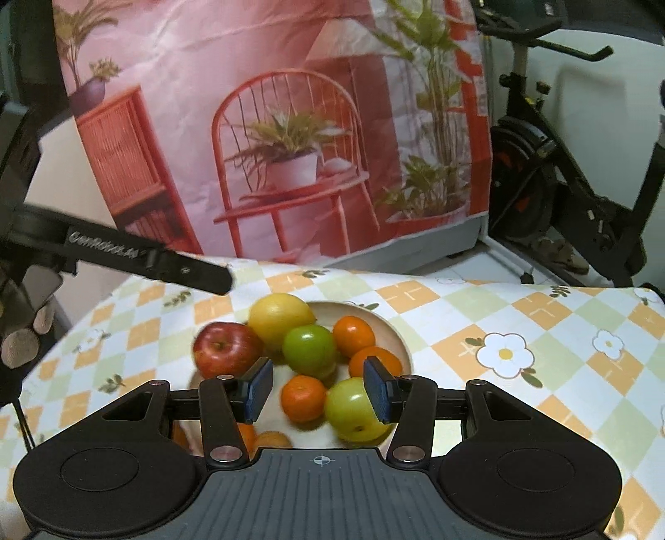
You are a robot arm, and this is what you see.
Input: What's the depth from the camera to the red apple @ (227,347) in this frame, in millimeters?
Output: 240 millimeters
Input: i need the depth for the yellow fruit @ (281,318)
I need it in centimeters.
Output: 27.2 centimeters
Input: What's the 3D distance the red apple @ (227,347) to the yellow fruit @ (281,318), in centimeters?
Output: 5.6 centimeters
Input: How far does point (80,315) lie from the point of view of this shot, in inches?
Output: 42.7 inches
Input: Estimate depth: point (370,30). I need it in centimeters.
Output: 62.1 centimeters
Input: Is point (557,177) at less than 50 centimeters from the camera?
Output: Nope
